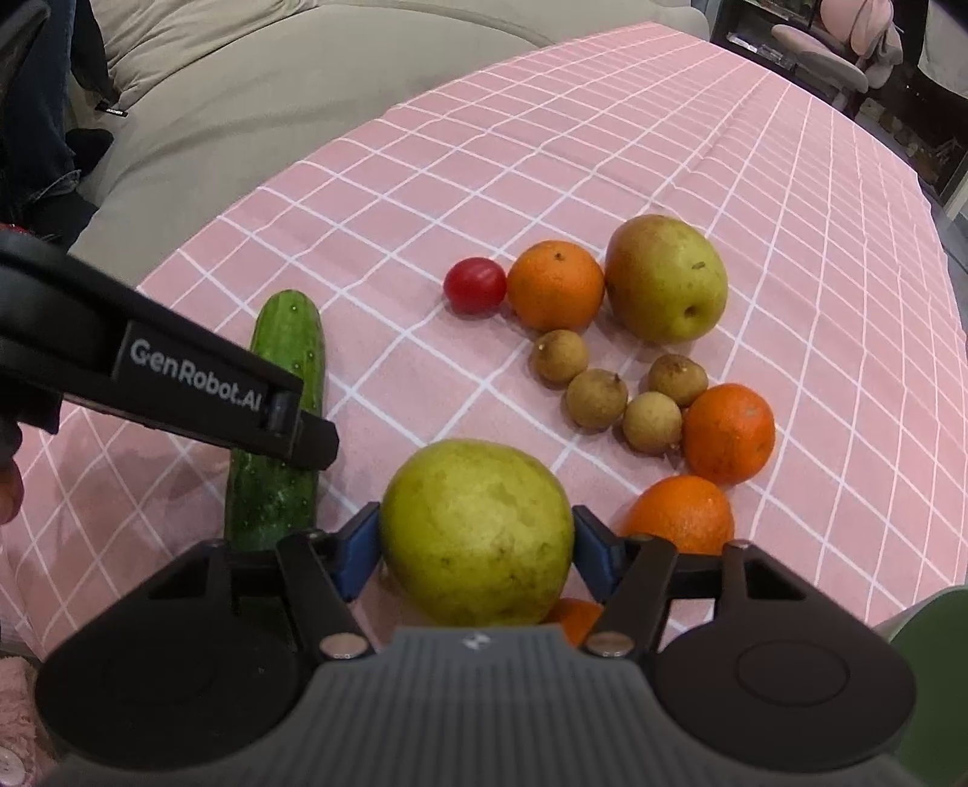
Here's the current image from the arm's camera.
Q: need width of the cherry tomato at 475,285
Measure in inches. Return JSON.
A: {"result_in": 1.2}
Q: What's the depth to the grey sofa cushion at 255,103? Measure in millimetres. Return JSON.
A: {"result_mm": 361}
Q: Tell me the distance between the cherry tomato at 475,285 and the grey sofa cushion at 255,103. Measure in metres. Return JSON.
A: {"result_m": 0.386}
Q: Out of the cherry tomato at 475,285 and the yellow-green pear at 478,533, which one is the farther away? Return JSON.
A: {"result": "cherry tomato"}
